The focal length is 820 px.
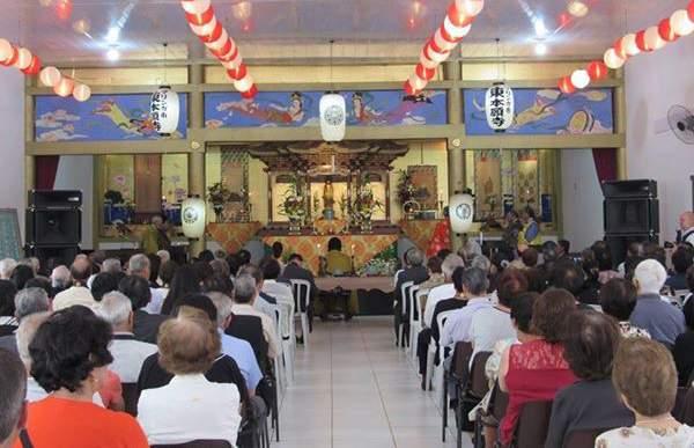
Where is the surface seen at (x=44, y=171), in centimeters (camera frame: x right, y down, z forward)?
(-444, -76, 1209)

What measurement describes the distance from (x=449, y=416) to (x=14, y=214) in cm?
774

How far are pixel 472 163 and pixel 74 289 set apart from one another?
10.6m

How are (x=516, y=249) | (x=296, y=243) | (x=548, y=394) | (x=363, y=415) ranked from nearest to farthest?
(x=548, y=394)
(x=363, y=415)
(x=516, y=249)
(x=296, y=243)

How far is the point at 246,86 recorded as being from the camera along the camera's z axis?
10.7 metres

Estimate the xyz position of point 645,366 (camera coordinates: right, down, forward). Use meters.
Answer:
(0.77, 0.37, 2.12)

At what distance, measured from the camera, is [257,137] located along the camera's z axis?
1177 cm

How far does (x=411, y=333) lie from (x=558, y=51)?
19.3ft

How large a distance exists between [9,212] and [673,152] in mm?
8719

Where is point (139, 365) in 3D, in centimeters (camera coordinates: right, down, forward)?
(-90, 61, 358)

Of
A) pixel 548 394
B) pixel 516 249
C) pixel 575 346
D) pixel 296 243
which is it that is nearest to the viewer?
pixel 575 346

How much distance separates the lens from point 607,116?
1192 cm

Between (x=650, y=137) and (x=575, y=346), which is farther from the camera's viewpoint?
(x=650, y=137)

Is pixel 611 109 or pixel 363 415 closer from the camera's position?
pixel 363 415

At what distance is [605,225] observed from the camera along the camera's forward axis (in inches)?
428

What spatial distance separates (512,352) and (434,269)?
444cm

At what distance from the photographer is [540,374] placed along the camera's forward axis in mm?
3246

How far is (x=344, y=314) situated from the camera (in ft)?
36.9

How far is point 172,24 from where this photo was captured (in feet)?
35.6

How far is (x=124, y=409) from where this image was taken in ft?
10.9

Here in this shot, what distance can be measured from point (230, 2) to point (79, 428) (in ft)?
26.2

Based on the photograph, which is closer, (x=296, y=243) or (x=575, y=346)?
(x=575, y=346)

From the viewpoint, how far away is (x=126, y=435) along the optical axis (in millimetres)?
2100
